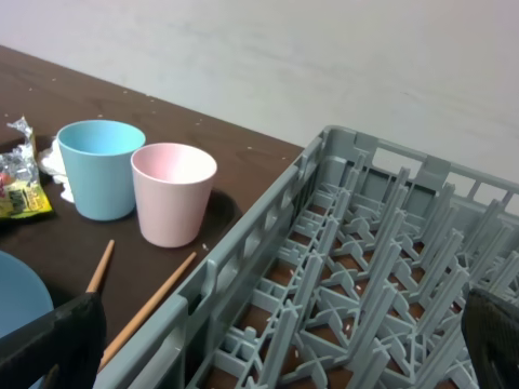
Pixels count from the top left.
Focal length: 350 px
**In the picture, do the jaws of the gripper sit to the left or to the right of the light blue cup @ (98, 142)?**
Right

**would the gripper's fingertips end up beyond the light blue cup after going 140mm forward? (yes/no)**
No

